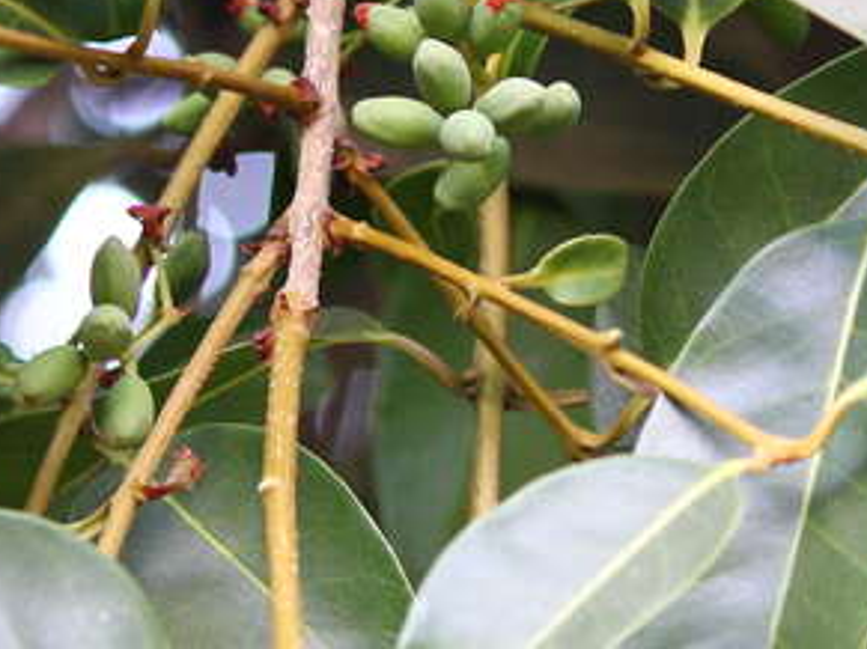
Prompt: Report the point-to-point distance between the cluster of green fruit at (457, 84) and the oval green fruit at (397, 120). Use centimetres.
Response: About 1.3 centimeters.

Prompt: Are the camera and the surface at (78, 358) separated by more than 100 centimeters? Answer yes or no.
Response: No.

Prompt: Is the surface at (820, 305) nearer the camera than the surface at (111, 19) is? Answer yes or no.
Response: Yes.

Prompt: Is the separation between the oval green fruit at (397, 120) and the camera under 70 centimeters? Answer yes or no.
Response: Yes.

Prompt: What is the direct line distance between the surface at (802, 397) and the surface at (78, 358)? Use centimetres.
Response: About 13.5 centimeters.

Prompt: is the cluster of green fruit at (457, 84) further away than 40 centimeters from cam
Answer yes or no.
Response: Yes.

Prompt: How far into the scene is the surface at (802, 397), counting from the camera? Use centimetres.
Response: About 51.7 centimeters.

